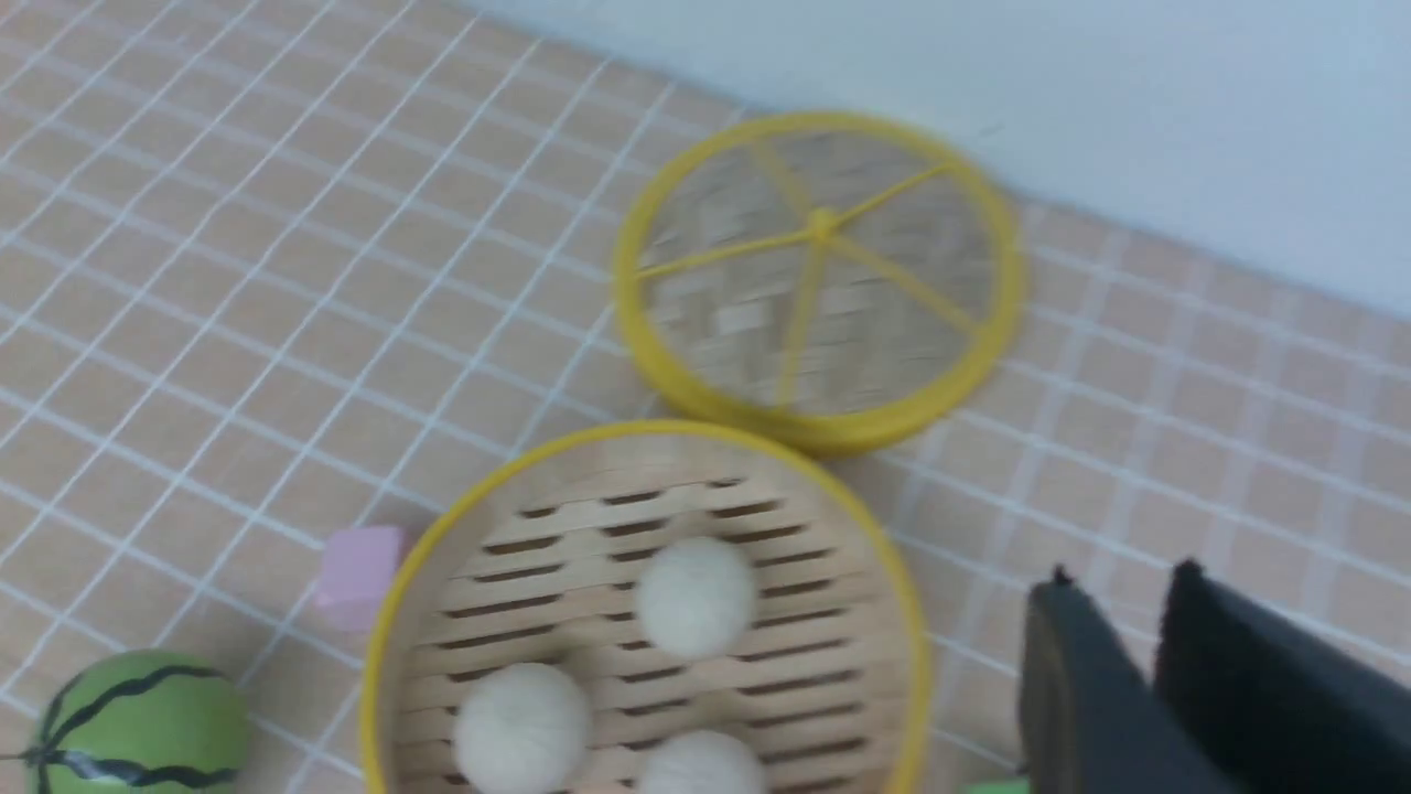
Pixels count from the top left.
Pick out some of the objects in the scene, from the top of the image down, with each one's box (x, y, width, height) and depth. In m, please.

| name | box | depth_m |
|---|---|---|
| round yellow-rimmed basket | [614, 112, 411, 343] | 0.538 |
| round yellow-rimmed basket | [360, 420, 571, 374] | 0.454 |
| pink block | [315, 526, 94, 107] | 0.460 |
| white ball | [636, 537, 121, 122] | 0.426 |
| green object | [20, 651, 229, 143] | 0.390 |
| white ball | [453, 664, 139, 130] | 0.391 |

